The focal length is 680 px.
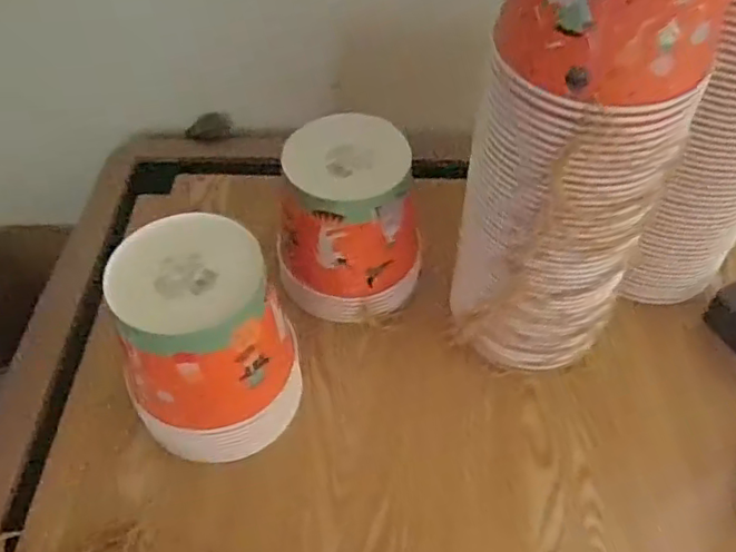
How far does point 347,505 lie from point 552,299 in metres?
0.267

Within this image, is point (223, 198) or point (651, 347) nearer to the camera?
point (651, 347)

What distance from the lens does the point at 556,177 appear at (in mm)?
511

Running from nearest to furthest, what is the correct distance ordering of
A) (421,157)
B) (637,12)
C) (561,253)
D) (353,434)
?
(637,12) → (561,253) → (353,434) → (421,157)

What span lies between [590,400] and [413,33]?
560 mm

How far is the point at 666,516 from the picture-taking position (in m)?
0.626

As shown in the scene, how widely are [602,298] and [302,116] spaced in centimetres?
54.3

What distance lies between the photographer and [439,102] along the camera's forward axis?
0.986 metres

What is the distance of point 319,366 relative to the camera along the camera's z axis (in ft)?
2.345

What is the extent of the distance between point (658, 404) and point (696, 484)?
84 mm

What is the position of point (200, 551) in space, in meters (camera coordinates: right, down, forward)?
(-0.146, 0.242, 0.595)

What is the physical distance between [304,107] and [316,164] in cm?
35.6

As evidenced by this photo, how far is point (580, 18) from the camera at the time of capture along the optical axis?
1.414ft

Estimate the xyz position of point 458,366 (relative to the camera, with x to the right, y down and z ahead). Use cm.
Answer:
(9.6, 9.6, 72.6)

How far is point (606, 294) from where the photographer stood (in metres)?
0.649

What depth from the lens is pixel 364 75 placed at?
3.245ft

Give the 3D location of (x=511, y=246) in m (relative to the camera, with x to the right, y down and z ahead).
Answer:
(0.123, -0.025, 0.585)

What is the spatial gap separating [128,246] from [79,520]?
0.853 ft

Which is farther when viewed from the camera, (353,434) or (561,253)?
(353,434)

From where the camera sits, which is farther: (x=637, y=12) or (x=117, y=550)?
(x=117, y=550)

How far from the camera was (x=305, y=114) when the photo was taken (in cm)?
100.5

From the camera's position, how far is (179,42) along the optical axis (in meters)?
0.947

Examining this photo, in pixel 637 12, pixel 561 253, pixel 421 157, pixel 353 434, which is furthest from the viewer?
pixel 421 157
